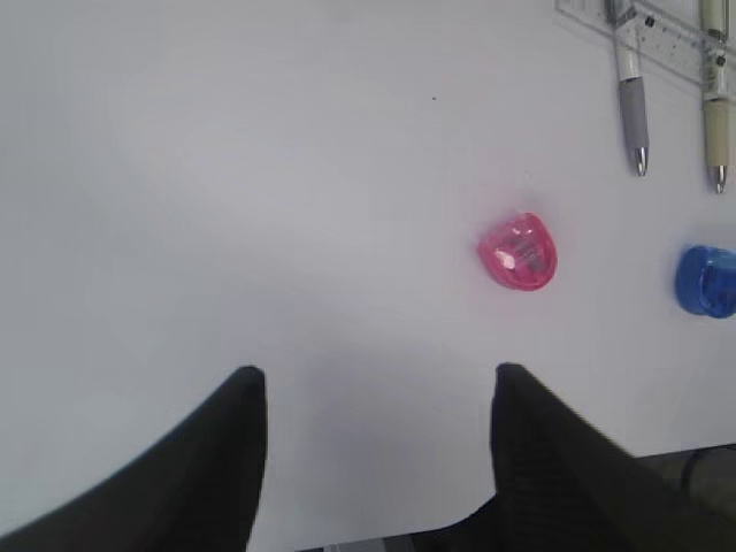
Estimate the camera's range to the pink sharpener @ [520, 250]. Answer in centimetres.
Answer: about 31.2 centimetres
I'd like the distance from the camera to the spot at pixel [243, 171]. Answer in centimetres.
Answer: about 30.1 centimetres
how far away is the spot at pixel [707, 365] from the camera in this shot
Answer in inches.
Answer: about 13.8 inches
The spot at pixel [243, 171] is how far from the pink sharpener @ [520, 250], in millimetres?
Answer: about 156 millimetres
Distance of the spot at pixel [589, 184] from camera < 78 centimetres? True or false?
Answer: true
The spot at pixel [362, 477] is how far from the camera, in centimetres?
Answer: about 31.9 centimetres
